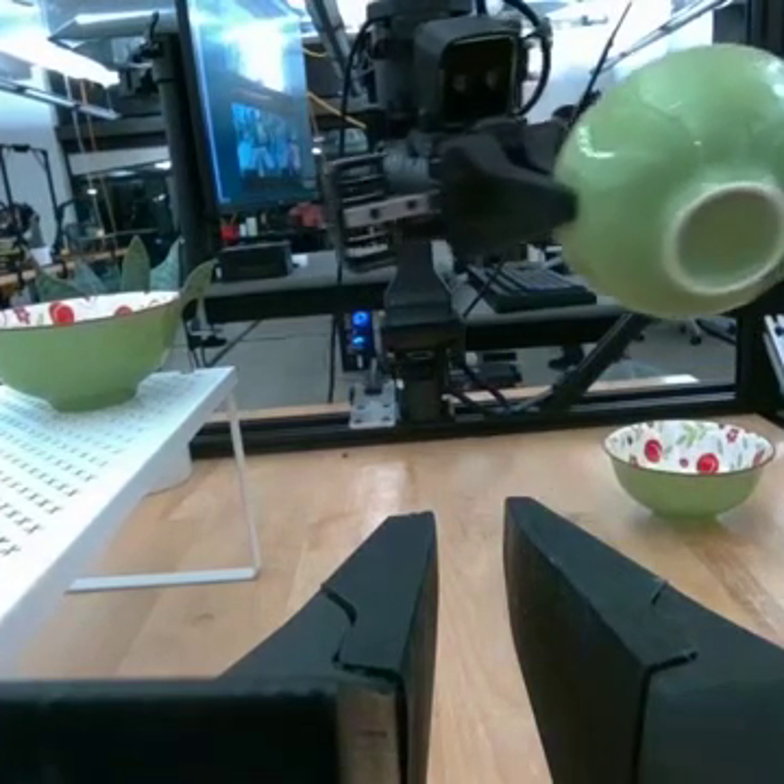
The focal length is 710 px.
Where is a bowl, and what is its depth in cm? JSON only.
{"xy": [671, 445], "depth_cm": 57.4}
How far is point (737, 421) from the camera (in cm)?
73.8
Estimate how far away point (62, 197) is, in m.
4.445
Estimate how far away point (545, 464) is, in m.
0.662
